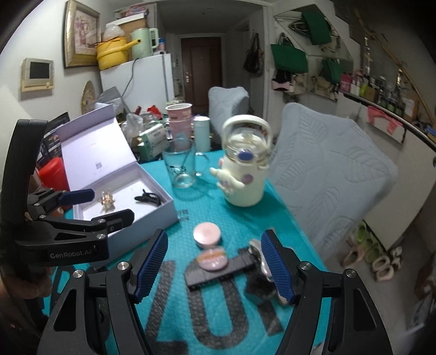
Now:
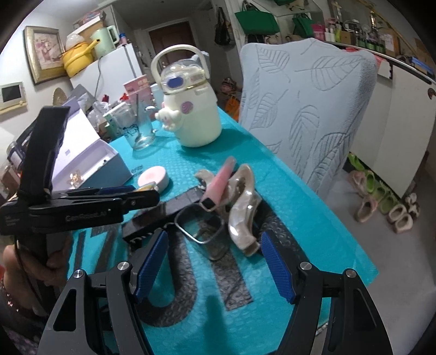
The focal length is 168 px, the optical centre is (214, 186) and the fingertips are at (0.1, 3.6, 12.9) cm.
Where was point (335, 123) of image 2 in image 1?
[349, 211]
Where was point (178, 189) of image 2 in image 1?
[231, 248]
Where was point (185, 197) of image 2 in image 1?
[241, 260]
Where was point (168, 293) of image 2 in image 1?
[227, 326]
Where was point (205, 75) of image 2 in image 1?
[267, 151]
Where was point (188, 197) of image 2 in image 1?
[244, 260]
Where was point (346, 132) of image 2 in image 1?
[355, 220]
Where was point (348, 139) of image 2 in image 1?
[354, 224]
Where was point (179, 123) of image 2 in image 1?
[237, 190]
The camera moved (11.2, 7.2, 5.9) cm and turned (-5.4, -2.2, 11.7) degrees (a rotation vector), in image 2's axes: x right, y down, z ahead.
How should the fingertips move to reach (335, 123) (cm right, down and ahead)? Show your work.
In image 1: (349, 211)
Lens distortion: too large to triangulate
Depth ≈ 21.7 cm
Right of the camera ≈ 20.6 cm
Down from the camera ≈ -10.8 cm
Offset = (right, down, depth) - fingertips = (20.6, -10.8, 21.7) - (0.1, 3.6, 12.9) = (20.5, -14.4, 8.8) cm
Is that point where the fingertips would close? no
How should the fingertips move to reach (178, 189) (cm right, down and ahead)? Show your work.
In image 1: (231, 248)
Lens distortion: small
Corrected for the turn = (231, 248) rotated by (5.4, 2.2, -11.7) degrees = (247, 226)
Shift in x = 247 - 178 = 69 px
Pixels from centre = 247 - 214 = 33 px
Depth = (focal length × move right - pixels from centre × move ahead) / shift = (168 × 11.2 - 33 × 5.9) / 69 = (1881.6 - 194.7) / 69 = 1686.9 / 69 = 24.4 cm
Right of the camera = (x - centre x) × depth / focal length = (178 - 214) × 24.4 / 168 = -5.2 cm
Down from the camera = (y - centre y) × depth / focal length = (189 - 186) × 24.4 / 168 = 0.4 cm
Offset = (right, down, depth) - fingertips = (-5.2, 0.4, 24.4) - (0.1, 3.6, 12.9) = (-5.3, -3.2, 11.5) cm
Is that point where the fingertips would close? no
